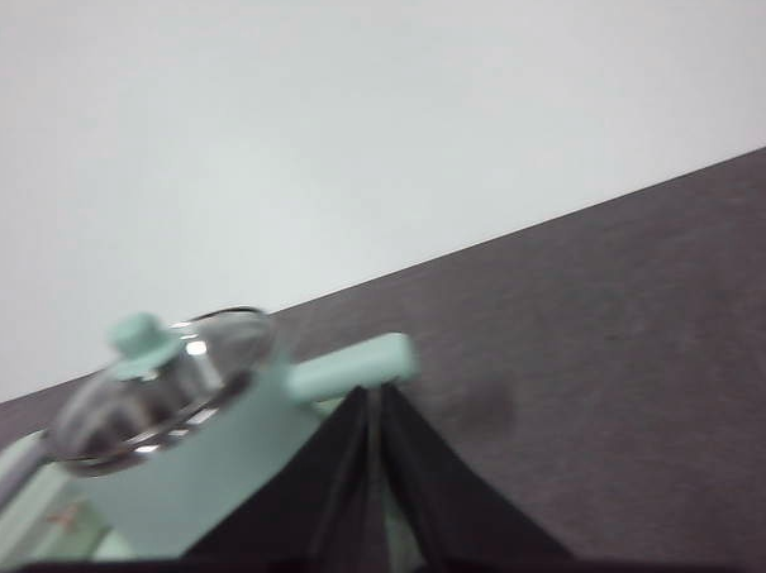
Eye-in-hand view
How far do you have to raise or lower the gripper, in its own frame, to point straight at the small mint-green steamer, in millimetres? The small mint-green steamer is 127 mm down.
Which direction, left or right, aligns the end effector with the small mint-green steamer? My answer: left.
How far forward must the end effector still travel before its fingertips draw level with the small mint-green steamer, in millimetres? 153 mm.
